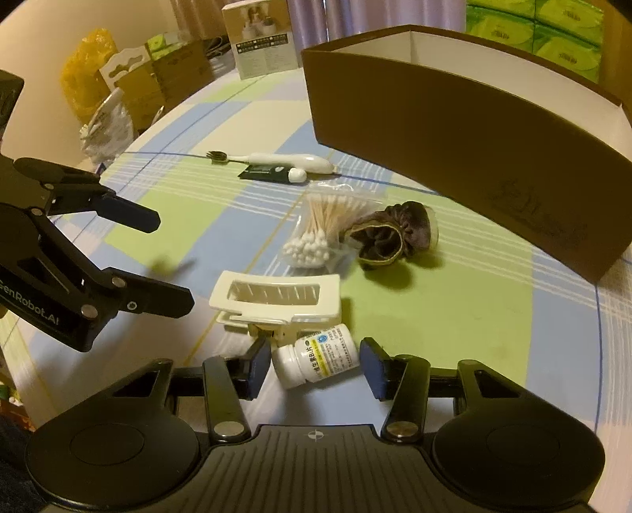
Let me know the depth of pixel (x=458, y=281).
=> 7.8 inches.
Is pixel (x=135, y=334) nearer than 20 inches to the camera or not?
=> Yes.
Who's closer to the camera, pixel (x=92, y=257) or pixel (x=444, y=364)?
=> Pixel (x=444, y=364).
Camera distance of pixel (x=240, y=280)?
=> 7.5 inches.
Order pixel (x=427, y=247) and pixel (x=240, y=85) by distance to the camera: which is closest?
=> Pixel (x=427, y=247).
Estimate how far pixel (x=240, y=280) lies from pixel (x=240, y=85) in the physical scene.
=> 20.1 inches.
